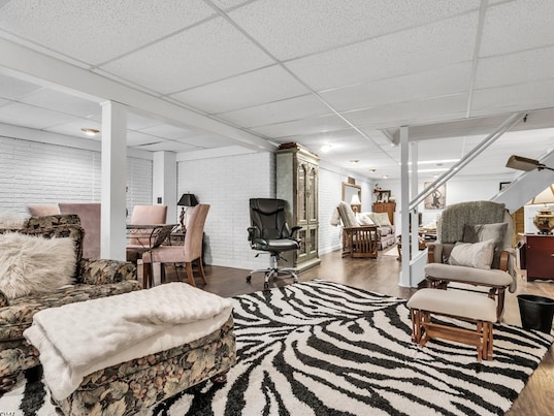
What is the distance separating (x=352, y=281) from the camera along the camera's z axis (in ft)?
14.3

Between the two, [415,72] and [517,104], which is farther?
[517,104]

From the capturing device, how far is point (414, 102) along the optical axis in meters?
3.33

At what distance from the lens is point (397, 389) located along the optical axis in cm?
168

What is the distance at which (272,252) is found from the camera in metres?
4.32

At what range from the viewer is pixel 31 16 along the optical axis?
1927 millimetres

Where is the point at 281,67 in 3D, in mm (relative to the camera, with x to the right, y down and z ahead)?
(38, -1173, 2545)

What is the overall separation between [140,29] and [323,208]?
5876 mm

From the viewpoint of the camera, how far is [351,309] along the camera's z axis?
3081 millimetres

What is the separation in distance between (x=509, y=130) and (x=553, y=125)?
0.57 metres

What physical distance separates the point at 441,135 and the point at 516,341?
303cm

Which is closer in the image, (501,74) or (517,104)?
(501,74)

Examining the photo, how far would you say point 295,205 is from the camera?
5082 mm

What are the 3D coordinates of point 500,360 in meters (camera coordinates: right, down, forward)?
(1.50, 1.02, 1.99)

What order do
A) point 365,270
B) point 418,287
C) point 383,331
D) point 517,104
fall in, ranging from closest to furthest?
1. point 383,331
2. point 517,104
3. point 418,287
4. point 365,270

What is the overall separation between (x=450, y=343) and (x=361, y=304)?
1069 millimetres

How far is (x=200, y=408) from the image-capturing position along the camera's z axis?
156cm

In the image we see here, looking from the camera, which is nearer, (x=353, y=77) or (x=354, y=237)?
(x=353, y=77)

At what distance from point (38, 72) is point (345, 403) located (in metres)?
3.08

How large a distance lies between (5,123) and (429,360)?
225 inches

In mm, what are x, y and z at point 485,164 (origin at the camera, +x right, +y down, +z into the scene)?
(5154, -1069, 7359)

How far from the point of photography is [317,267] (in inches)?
215

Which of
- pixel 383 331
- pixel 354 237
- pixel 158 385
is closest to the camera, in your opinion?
pixel 158 385
